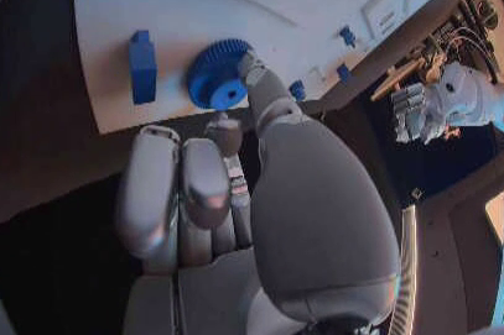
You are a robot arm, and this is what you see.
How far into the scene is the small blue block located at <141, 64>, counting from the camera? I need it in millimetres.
60mm
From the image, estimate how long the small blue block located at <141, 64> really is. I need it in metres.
0.032m
